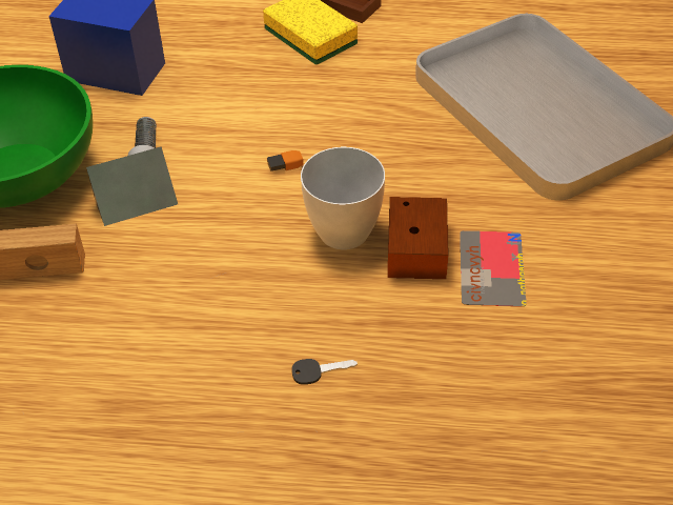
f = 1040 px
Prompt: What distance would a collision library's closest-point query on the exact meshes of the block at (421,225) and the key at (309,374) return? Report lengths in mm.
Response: 94

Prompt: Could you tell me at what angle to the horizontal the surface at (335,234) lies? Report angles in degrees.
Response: 77

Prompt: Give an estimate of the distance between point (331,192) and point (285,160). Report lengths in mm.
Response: 73

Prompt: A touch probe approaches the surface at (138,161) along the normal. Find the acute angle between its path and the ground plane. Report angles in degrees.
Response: 37

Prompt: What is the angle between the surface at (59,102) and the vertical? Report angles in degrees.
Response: 26

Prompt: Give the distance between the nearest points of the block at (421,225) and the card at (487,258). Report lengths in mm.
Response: 13

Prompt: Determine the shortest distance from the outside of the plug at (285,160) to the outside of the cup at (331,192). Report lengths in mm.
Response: 66

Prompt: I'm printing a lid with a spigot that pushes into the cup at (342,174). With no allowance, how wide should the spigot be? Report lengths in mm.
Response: 70

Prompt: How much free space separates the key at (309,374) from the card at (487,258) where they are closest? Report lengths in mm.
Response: 108

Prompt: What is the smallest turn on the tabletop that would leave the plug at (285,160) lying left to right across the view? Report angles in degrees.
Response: 18

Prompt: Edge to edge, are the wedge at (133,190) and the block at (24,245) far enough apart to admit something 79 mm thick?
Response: No

